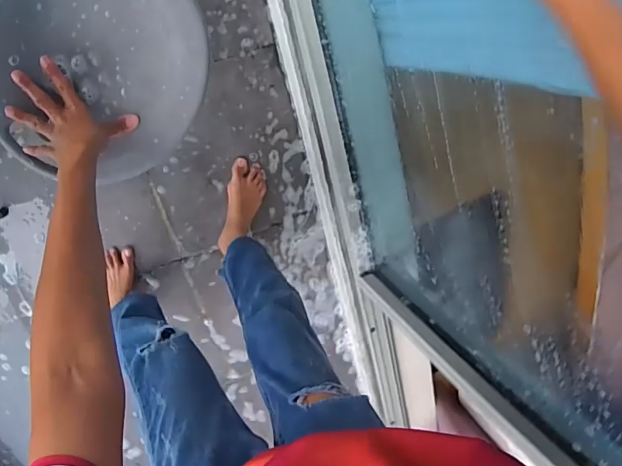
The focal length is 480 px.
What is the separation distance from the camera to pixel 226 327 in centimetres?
117.4

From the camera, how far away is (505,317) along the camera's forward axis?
0.634 metres

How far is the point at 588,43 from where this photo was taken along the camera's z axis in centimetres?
26.6

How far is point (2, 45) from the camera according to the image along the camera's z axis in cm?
41.5

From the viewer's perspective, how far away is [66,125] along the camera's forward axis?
17.44 inches

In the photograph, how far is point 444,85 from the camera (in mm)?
570

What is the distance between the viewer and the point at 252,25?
2.993ft

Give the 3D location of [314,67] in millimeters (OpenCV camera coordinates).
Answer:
(7, -321, 885)

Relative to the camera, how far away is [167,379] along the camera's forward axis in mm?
651

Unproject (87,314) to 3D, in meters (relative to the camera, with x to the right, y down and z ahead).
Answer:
(-0.158, 0.062, 0.308)

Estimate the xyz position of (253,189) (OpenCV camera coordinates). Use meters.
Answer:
(-0.125, -0.093, 1.030)

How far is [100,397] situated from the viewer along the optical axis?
271 mm
